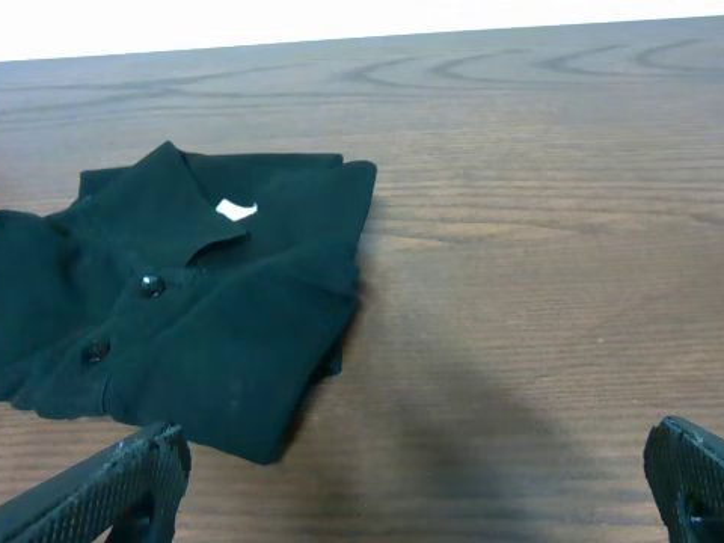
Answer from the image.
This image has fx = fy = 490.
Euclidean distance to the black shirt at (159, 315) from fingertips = 0.175m
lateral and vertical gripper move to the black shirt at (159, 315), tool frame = 0.118m left, then 0.044m down
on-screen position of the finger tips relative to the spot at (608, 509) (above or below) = above
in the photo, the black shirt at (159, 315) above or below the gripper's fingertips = above
